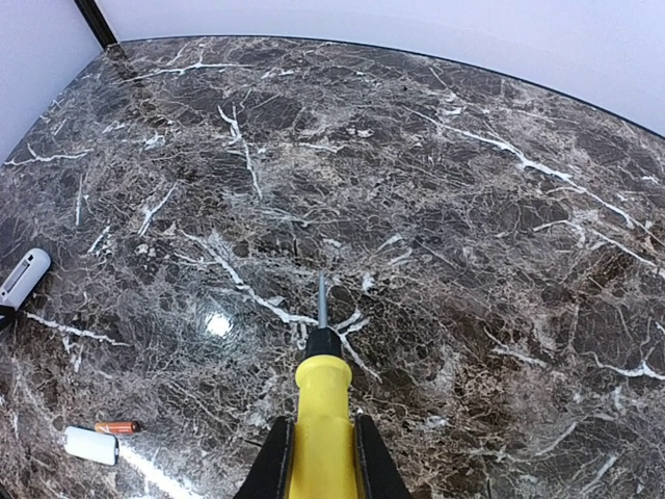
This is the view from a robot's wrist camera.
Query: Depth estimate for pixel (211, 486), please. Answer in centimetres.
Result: 22 cm
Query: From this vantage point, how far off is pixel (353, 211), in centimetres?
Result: 31 cm
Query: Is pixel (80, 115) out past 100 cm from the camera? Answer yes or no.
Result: no
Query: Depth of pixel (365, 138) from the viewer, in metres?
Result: 0.35 m
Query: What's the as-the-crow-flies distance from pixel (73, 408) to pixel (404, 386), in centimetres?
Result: 30 cm
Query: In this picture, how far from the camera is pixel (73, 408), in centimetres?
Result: 26 cm
